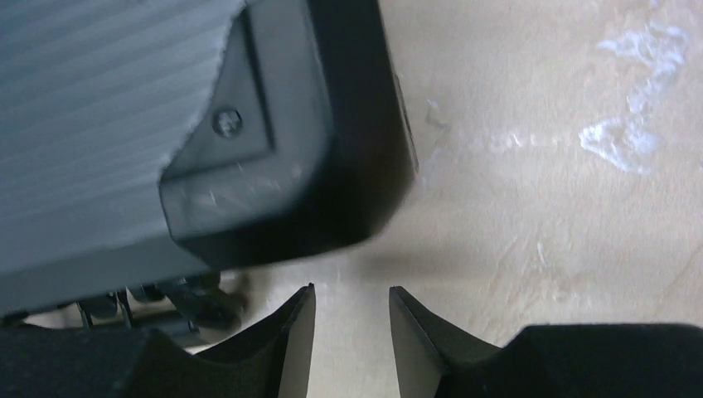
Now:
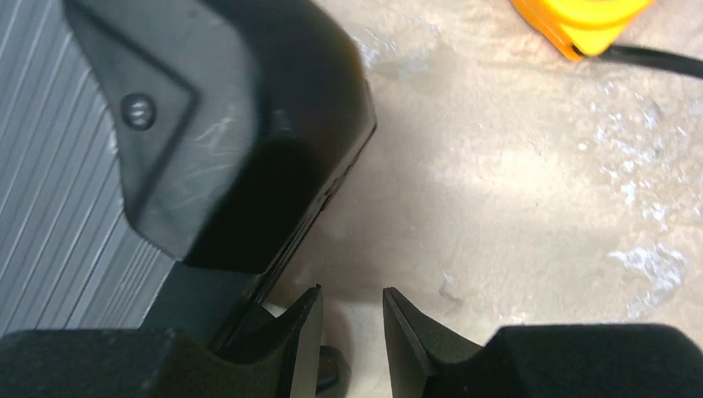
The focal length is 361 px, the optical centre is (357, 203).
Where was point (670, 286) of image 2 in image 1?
[672, 68]
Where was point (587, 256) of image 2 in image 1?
[573, 52]
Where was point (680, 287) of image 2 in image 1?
[684, 66]
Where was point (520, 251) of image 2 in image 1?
[501, 61]
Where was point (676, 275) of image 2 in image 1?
[676, 54]
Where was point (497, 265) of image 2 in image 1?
[480, 80]
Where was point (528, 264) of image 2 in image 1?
[512, 72]
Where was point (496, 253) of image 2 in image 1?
[477, 67]
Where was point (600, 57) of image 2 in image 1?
out of view
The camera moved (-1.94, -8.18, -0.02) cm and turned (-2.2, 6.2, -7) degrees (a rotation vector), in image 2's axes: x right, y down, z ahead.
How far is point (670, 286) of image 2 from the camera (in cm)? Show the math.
Match in image 1: (672, 68)
Lens distortion: small
With the camera's turn undone = (672, 68) rotated by (2.2, -6.2, 7) degrees = (626, 99)
Shift in y = 99 - 286 = -187 px
Pixels from centre = 99 - 203 = -104 px
Depth = (focal length * move down - pixels from centre * move ahead) / shift = (361 * (-8.18) - (-104) * (-0.02)) / (-187) = (-2952.98 - 2.08) / (-187) = -2955.06 / (-187) = 15.8 cm
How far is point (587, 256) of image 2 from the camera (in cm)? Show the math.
Match in image 1: (573, 52)
Lens distortion: small
With the camera's turn undone = (573, 52) rotated by (2.2, -6.2, 7) degrees = (542, 69)
Shift in y = 69 - 256 = -187 px
Pixels from centre = 69 - 203 = -134 px
Depth = (focal length * move down - pixels from centre * move ahead) / shift = (361 * (-8.18) - (-134) * (-0.02)) / (-187) = (-2952.98 - 2.68) / (-187) = -2955.66 / (-187) = 15.8 cm
